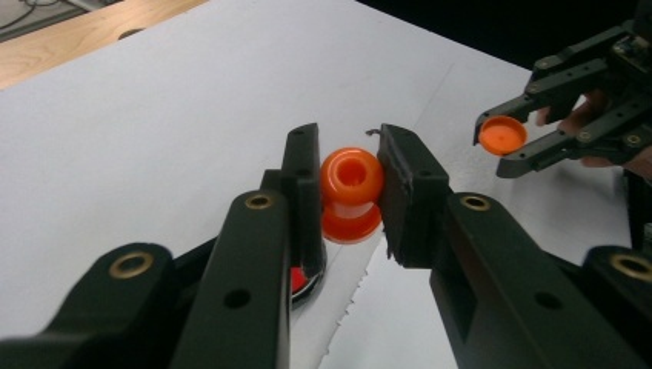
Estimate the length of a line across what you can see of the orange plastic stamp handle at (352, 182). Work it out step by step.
Real size ≈ 3.0 cm
Edges: (352, 148), (352, 243)
Apparent size = 243 − 148 = 95 px
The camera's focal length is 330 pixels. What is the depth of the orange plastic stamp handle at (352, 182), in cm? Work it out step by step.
Distance from the camera = focal length × real size ÷ apparent size = 330 × 3.0 ÷ 95 = 10.4 cm
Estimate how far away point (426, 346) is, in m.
0.19
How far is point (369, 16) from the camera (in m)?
0.46
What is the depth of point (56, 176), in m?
0.23
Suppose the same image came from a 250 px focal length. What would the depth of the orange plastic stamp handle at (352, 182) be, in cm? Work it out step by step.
Distance from the camera = focal length × real size ÷ apparent size = 250 × 3.0 ÷ 95 = 7.9 cm
